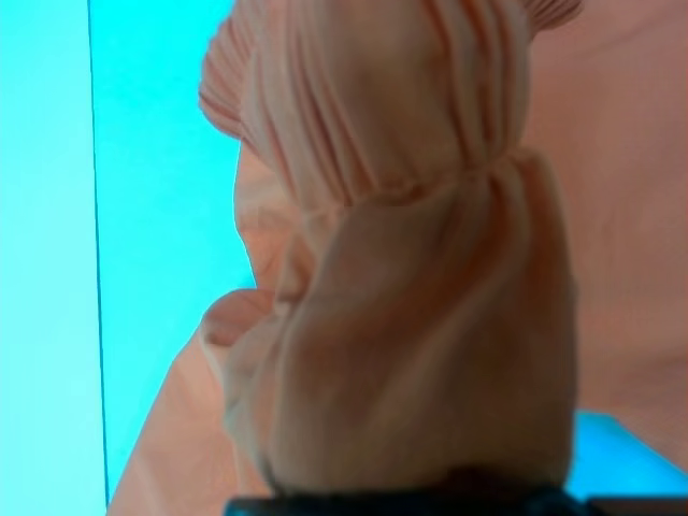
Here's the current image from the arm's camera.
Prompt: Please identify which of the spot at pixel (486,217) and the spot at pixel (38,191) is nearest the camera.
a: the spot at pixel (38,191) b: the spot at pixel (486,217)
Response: b: the spot at pixel (486,217)

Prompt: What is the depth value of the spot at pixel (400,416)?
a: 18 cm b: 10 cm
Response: b: 10 cm

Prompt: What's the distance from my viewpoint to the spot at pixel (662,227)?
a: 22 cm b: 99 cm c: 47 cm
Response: a: 22 cm

